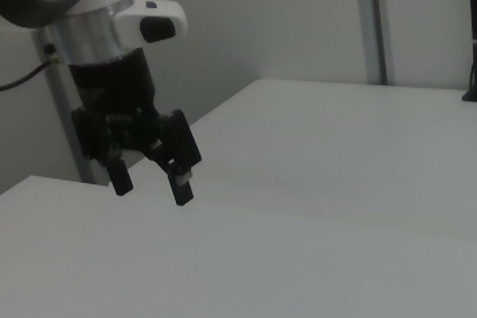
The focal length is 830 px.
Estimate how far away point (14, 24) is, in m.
0.704
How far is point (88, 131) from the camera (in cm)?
91.3
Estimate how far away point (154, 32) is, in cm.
81.5
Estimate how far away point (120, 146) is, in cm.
89.6
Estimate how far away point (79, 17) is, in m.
0.780
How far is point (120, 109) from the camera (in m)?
0.838
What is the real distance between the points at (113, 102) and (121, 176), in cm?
12.9
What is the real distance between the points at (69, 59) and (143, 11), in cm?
8.6
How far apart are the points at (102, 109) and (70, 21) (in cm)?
9.2
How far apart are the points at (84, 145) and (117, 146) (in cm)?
5.2
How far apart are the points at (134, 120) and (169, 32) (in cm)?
10.1
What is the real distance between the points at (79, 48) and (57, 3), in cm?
8.4
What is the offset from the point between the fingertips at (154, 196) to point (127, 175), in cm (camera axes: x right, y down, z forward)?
-3.6, -2.5, 1.8
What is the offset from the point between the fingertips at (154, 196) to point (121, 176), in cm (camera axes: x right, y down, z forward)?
-4.0, -2.3, 1.1
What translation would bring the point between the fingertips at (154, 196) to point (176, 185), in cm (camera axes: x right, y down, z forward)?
3.4, -0.8, -4.3
